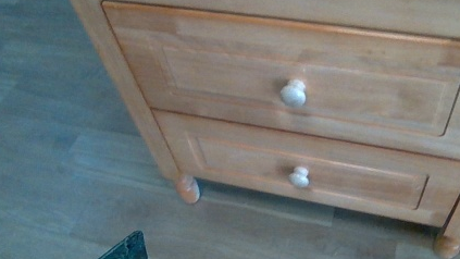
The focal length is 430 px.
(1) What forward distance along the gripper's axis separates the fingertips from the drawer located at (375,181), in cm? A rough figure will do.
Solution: approx. 35 centimeters
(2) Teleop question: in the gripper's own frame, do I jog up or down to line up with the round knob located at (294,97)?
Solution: down
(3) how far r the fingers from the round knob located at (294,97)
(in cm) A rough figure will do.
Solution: approx. 31 centimeters
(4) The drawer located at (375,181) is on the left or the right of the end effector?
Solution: right
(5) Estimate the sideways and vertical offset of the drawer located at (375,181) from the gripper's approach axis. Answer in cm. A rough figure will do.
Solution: right by 10 centimeters; down by 23 centimeters
